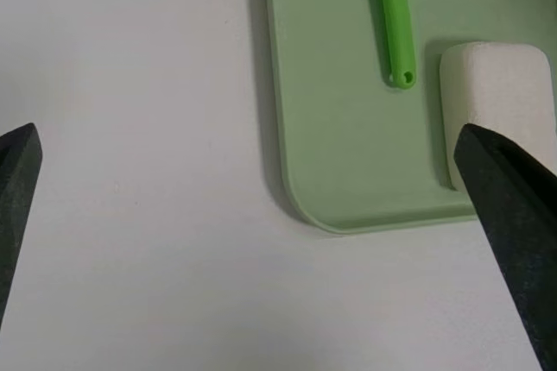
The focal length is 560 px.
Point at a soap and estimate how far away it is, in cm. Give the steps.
Position in the image: (496, 73)
Edges: (443, 119), (554, 107)
Apparent size = sqrt((554 - 443)^2 + (119 - 107)^2) = 112 px
Actual size ≈ 6.4 cm
Distance from the camera = focal length * actual size / apparent size = 560 * 6.4 / 112 = 32.0 cm
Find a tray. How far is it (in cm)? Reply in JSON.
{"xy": [362, 135], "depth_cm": 31.6}
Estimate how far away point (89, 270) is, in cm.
27.3
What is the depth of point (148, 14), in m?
0.290
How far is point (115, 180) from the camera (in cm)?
28.0
